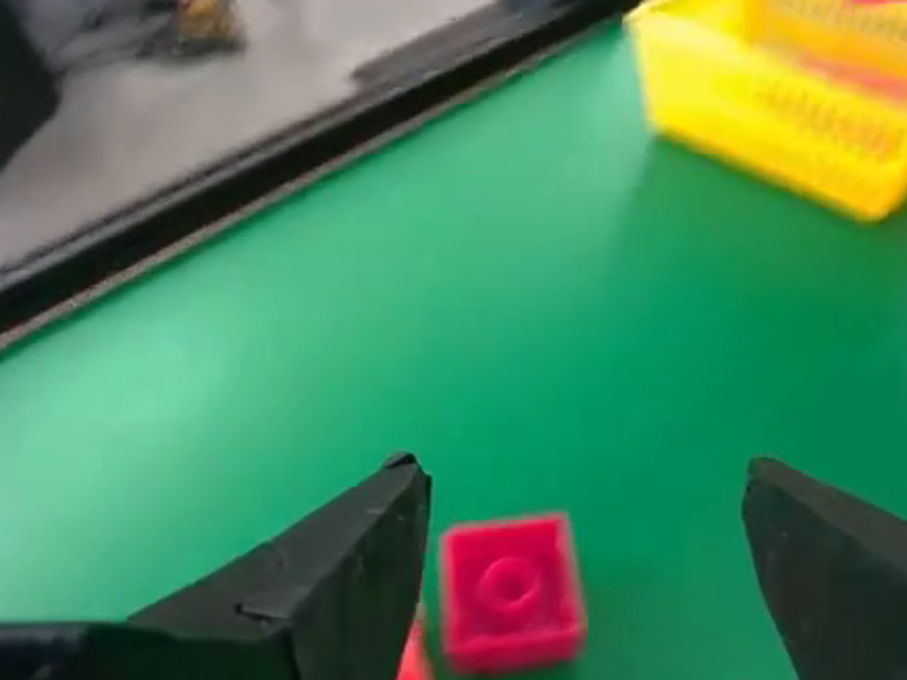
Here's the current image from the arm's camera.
Determine the physical width of the small red block.
Answer:
I'd estimate 3.6 centimetres.
Find the depth of the small red block.
Answer:
Roughly 18.0 centimetres from the viewpoint.
